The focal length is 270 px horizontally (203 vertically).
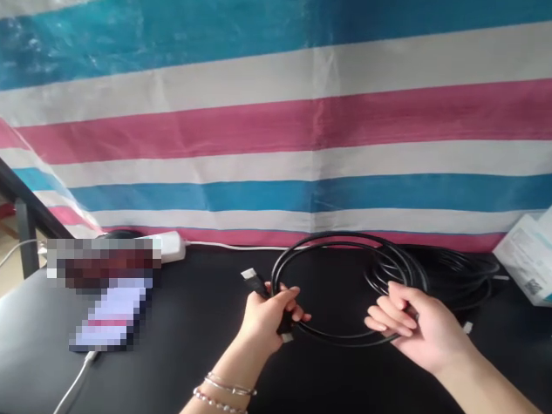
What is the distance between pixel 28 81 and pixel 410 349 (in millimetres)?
585

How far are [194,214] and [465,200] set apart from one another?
0.442 meters

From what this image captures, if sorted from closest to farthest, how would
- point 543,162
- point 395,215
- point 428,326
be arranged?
point 428,326, point 543,162, point 395,215

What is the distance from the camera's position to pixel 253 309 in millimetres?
287

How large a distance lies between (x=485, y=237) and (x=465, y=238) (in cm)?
3.1

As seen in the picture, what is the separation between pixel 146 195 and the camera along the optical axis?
487mm

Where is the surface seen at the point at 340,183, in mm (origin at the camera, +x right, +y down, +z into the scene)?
(94, -43, 426)

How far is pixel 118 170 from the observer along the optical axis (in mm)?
445

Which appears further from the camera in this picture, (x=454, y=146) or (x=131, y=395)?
(x=454, y=146)

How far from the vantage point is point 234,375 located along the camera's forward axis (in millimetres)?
226

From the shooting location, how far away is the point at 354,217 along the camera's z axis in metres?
0.469

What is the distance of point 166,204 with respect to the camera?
49.8 cm

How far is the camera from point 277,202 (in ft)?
1.510

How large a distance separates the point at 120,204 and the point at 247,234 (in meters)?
0.252

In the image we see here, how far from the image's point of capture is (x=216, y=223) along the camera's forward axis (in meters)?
0.519

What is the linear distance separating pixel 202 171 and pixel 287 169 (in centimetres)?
12.9

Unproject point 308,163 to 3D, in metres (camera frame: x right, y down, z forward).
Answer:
(0.043, -0.077, 0.402)

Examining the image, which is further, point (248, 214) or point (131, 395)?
point (248, 214)

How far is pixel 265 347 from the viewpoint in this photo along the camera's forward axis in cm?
25.5

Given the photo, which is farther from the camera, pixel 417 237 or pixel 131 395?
pixel 417 237

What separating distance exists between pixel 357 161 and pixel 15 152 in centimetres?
67.1

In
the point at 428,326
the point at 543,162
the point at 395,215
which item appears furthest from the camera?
the point at 395,215

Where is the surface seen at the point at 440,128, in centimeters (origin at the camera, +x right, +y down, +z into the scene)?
(19.8, -12.3, 37.5)
